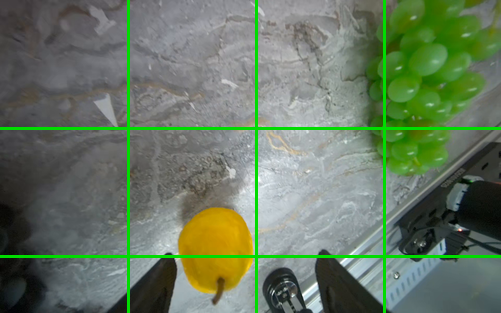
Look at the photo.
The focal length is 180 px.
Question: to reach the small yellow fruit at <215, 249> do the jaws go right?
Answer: no

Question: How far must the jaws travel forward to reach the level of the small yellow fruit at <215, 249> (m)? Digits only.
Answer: 0.008

